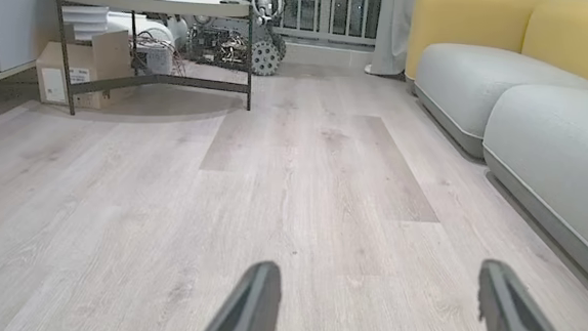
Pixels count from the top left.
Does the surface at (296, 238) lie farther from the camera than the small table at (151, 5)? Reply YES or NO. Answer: NO
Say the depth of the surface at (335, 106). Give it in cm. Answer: approximately 255.7 centimeters
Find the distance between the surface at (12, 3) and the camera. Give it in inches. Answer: approximately 77.2 inches
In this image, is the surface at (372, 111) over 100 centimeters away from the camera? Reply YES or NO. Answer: YES
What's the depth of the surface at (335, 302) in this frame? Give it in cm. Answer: approximately 100.6 centimeters
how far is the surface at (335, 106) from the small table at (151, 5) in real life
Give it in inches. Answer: approximately 37.2 inches
